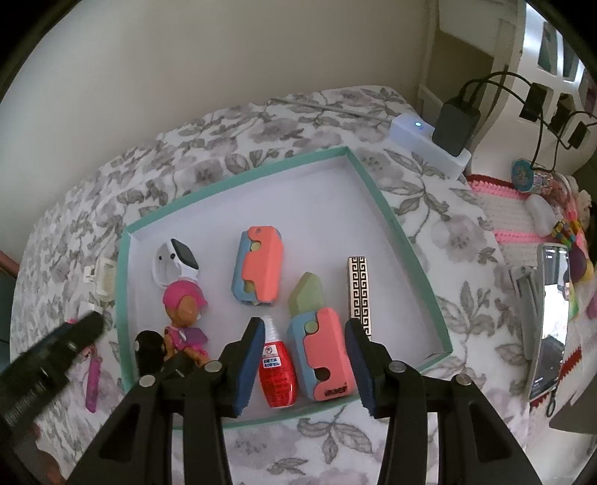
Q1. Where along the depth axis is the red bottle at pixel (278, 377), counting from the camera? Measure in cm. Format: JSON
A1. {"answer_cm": 15.9}

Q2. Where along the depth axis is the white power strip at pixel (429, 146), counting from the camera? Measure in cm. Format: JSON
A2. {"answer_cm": 23.5}

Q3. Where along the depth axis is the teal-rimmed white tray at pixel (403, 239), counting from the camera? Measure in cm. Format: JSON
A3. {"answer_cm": 18.8}

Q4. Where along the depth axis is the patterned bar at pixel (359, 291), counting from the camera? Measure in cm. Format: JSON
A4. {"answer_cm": 17.7}

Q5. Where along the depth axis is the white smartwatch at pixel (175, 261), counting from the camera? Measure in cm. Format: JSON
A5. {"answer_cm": 19.2}

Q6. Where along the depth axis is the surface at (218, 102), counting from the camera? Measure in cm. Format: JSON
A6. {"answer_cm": 36.9}

